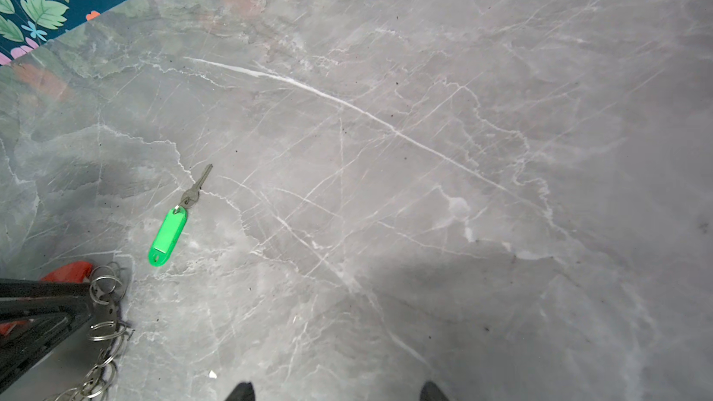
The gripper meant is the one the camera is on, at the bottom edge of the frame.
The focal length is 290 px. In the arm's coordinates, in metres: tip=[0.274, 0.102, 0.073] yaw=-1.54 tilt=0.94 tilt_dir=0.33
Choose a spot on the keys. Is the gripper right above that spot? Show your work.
Keys: pixel (167, 237)
Spot straight below the gripper: (377, 385)
Error right in the image ≈ -0.162 m
Error up in the image ≈ 0.098 m
Image right, in the arm's axes = (cos(yaw), sin(yaw)) = (cos(-1.54), sin(-1.54)) = (0.031, -1.000)
Image up, in the arm's axes = (-sin(yaw), cos(yaw)) = (1.000, 0.031)
Move = error right × image right + error up × image up = -0.162 × (0.031, -1.000) + 0.098 × (1.000, 0.031) = (0.093, 0.165) m
Goal = tip + move = (0.274, 0.102) + (0.093, 0.165) = (0.367, 0.267) m
Length of the move = √(0.093² + 0.165²) = 0.189 m
Lined up (within 0.02 m)? 0.189 ≥ 0.02, so no
